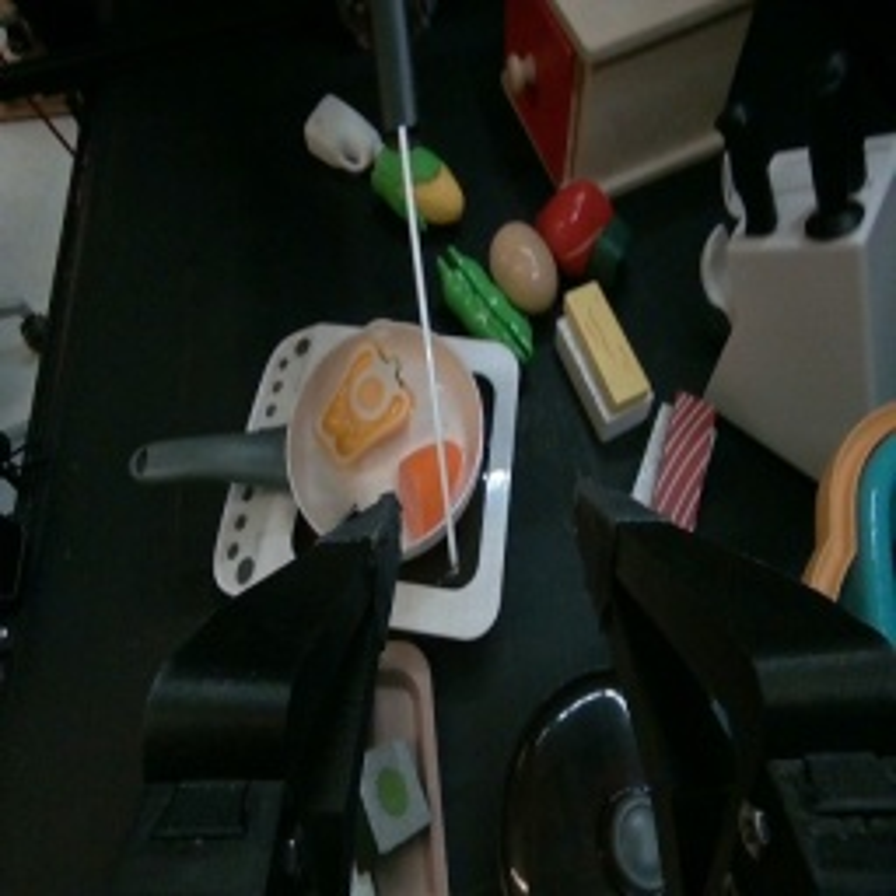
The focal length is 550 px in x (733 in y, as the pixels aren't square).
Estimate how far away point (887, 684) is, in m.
0.07
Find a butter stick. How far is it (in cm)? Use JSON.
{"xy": [621, 379], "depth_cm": 36.7}
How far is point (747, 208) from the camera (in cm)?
29.1
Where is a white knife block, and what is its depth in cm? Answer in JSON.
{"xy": [810, 351], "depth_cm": 30.5}
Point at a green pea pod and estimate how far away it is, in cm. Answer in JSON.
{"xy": [470, 295], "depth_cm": 42.3}
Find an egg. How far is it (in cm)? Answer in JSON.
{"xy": [519, 264], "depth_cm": 41.7}
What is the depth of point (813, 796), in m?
0.07
